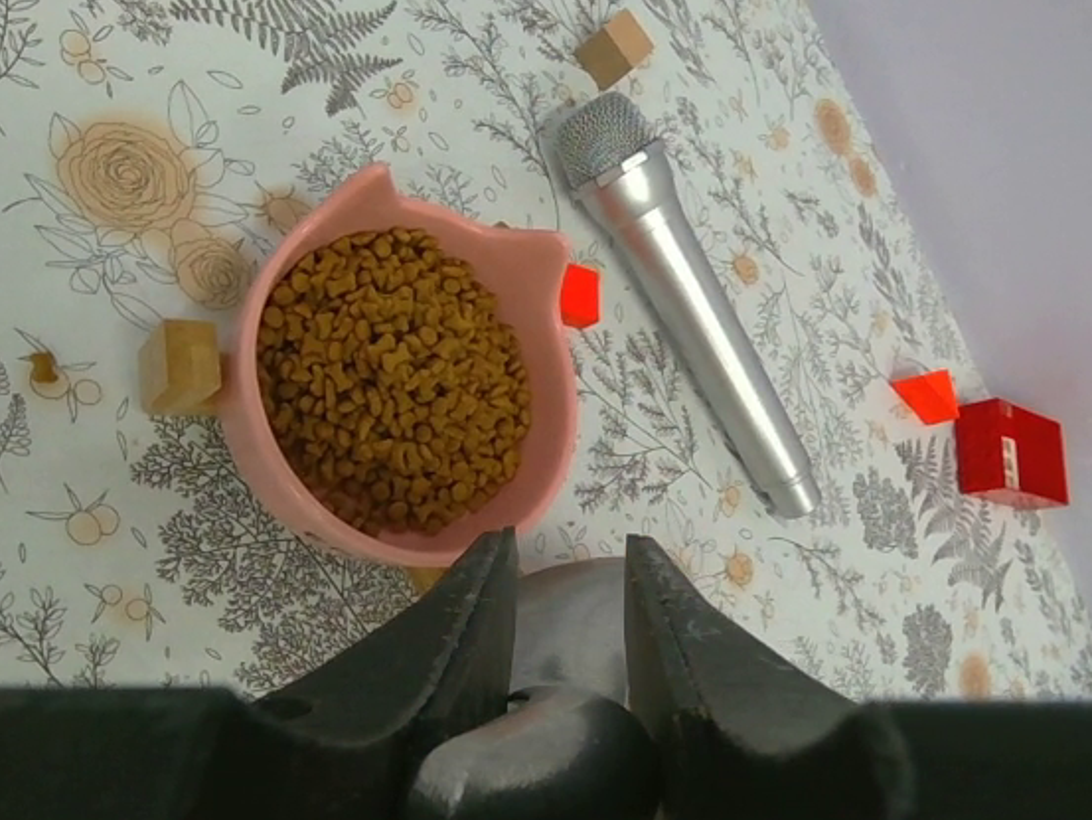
- will need to grip the bowl at pixel (516, 255), how wide is it
Report lengths in millimetres. Answer in a sentence.
- My estimate is 127 mm.
- Report the point-to-point distance between the silver microphone at pixel (615, 161) and the brown block at pixel (615, 52). Report lengths in millimetres. Answer in a sentence.
- The distance is about 81 mm.
- depth of the red block at pixel (1010, 439)
Report lengths in millimetres. Answer in a sentence.
- I'd say 587 mm.
- I'm wondering how far the red block at pixel (1010, 439) is from the bowl at pixel (516, 255). Report lengths in millimetres. Tell me briefly.
- roughly 427 mm
- What's the distance to the brown block at pixel (615, 52) from the camera position, in millimetres? Answer in a sentence.
- The camera is 426 mm from the brown block at pixel (615, 52).
- Estimate how far from the lens the bowl at pixel (516, 255) is. Report lengths in millimetres. Tell me briefly.
- Approximately 313 mm.
